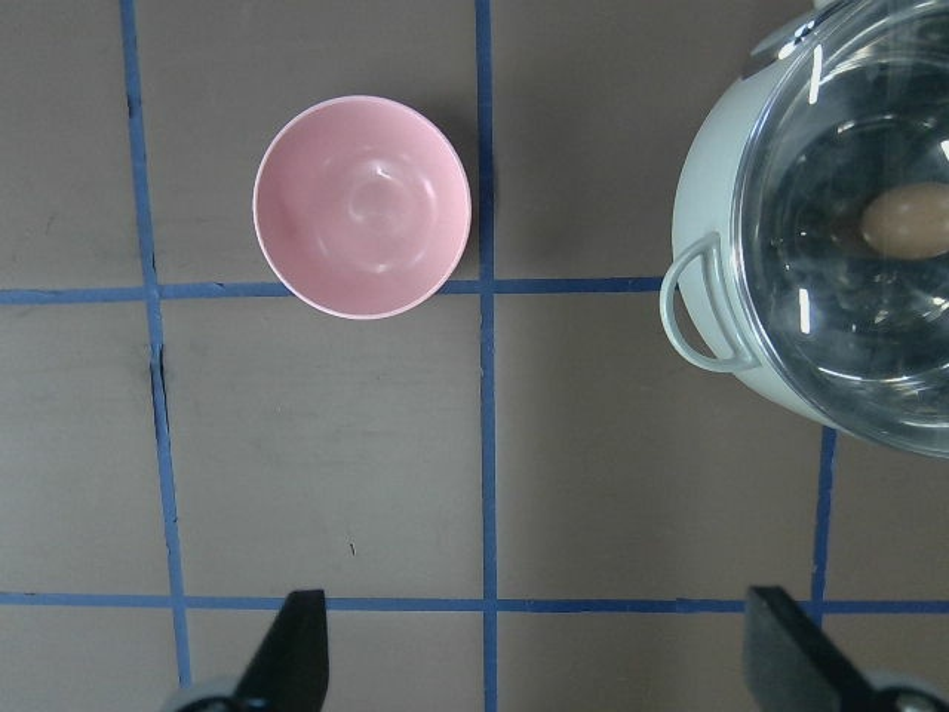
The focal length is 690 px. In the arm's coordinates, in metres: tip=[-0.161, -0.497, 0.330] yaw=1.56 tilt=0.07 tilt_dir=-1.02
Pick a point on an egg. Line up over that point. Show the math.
Egg: at (905, 223)
Where the gripper would land: (522, 373)
Offset right in the image ≈ 0.217 m
Offset up in the image ≈ 0.098 m
Image right, in the arm's axes = (cos(yaw), sin(yaw)) = (cos(1.56), sin(1.56)) = (0.011, 1.000)
Image up, in the arm's axes = (-sin(yaw), cos(yaw)) = (-1.000, 0.011)
Move = offset right × image right + offset up × image up = 0.217 × (0.011, 1.000) + 0.098 × (-1.000, 0.011) = (-0.096, 0.218) m
New position = tip + move = (-0.161, -0.497) + (-0.096, 0.218) = (-0.257, -0.279) m
Distance to move = √((-0.096)² + 0.218²) = 0.238 m
Lined up before the move (within 0.02 m)? 0.238 ≥ 0.02, so no
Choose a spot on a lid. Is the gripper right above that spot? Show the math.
Lid: at (841, 196)
Where the gripper would land: (522, 373)
Offset right in the image ≈ 0.192 m
Offset up in the image ≈ 0.115 m
Image right, in the arm's axes = (cos(yaw), sin(yaw)) = (cos(1.56), sin(1.56)) = (0.011, 1.000)
Image up, in the arm's axes = (-sin(yaw), cos(yaw)) = (-1.000, 0.011)
Move = offset right × image right + offset up × image up = 0.192 × (0.011, 1.000) + 0.115 × (-1.000, 0.011) = (-0.113, 0.193) m
New position = tip + move = (-0.161, -0.497) + (-0.113, 0.193) = (-0.274, -0.304) m
Distance to move = √((-0.113)² + 0.193²) = 0.224 m
Lined up (within 0.02 m)? 0.224 ≥ 0.02, so no
